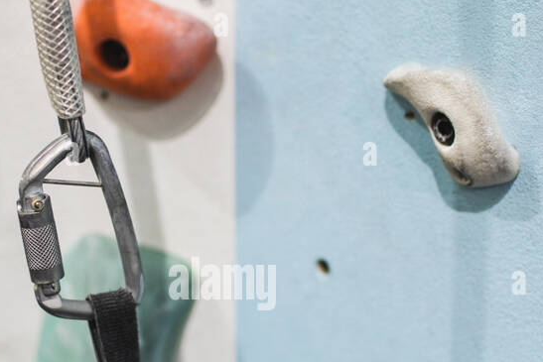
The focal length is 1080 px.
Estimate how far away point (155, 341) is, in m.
0.861
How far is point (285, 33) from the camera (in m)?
0.741
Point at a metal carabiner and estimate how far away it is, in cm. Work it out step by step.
Location: (47, 226)
Endpoints: (66, 135), (75, 319)
Apparent size = √((75 − 66)² + (319 − 135)²) = 184 px
True size ≈ 11.6 cm
Distance = focal length × true size / apparent size = 1080 × 11.6 / 184 = 68.1 cm
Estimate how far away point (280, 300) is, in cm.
82.4
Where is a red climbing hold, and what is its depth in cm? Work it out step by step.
Location: (139, 44)
Endpoints: (74, 18), (203, 67)
Apparent size = √((203 − 74)² + (67 − 18)²) = 138 px
True size ≈ 9.5 cm
Distance = focal length × true size / apparent size = 1080 × 9.5 / 138 = 74.3 cm
